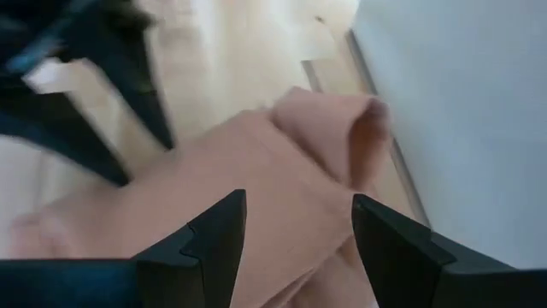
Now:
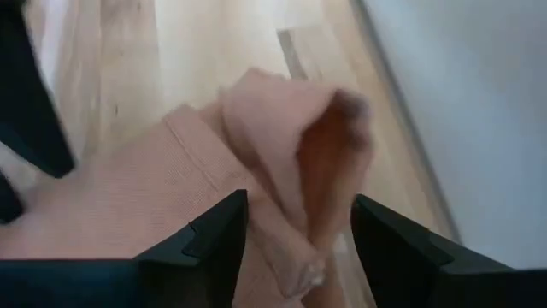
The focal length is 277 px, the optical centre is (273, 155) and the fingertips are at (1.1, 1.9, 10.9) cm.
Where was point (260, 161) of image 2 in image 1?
[313, 146]
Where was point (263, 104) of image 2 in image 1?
[316, 108]
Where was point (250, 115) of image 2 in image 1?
[303, 117]
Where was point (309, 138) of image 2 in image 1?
[353, 130]
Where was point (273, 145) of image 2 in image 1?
[326, 136]
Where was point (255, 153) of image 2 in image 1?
[309, 141]
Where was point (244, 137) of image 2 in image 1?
[296, 132]
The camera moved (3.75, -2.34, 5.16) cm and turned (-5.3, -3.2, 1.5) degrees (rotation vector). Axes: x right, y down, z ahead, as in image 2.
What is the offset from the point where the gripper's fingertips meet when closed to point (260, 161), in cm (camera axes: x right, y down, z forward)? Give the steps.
In image 1: (313, 146)
Lens distortion: small
With the camera's turn undone = (313, 146) rotated by (5.3, 3.2, -1.5) degrees = (329, 119)
Shift in x = 329 - 260 = 69 px
Pixels from centre = 329 - 273 = 56 px
Depth = (focal length * move right - pixels from centre * move ahead) / shift = (277 * 3.75 - 56 * 5.16) / 69 = (1038.75 - 288.96) / 69 = 749.79 / 69 = 10.9 cm
Right of the camera = (x - centre x) * depth / focal length = (260 - 273) * 10.9 / 277 = -0.5 cm
Down from the camera = (y - centre y) * depth / focal length = (161 - 155) * 10.9 / 277 = 0.2 cm
Offset = (right, down, depth) - fingertips = (-0.5, 0.2, 10.9) - (1.1, 1.9, 10.9) = (-1.6, -1.7, 0.0) cm
Would closing now pinch that exact spot? maybe
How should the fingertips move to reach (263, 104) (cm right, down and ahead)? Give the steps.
In image 1: (316, 108)
Lens distortion: small
With the camera's turn undone = (316, 108) rotated by (5.3, 3.2, -1.5) degrees = (331, 79)
Shift in x = 331 - 263 = 68 px
Pixels from centre = 331 - 273 = 58 px
Depth = (focal length * move right - pixels from centre * move ahead) / shift = (277 * 3.75 - 58 * 5.16) / 68 = (1038.75 - 299.28) / 68 = 739.47 / 68 = 10.9 cm
Right of the camera = (x - centre x) * depth / focal length = (263 - 273) * 10.9 / 277 = -0.4 cm
Down from the camera = (y - centre y) * depth / focal length = (104 - 155) * 10.9 / 277 = -2.0 cm
Offset = (right, down, depth) - fingertips = (-0.4, -2.0, 10.9) - (1.1, 1.9, 10.9) = (-1.5, -3.9, 0.0) cm
Would closing now pinch that exact spot? no
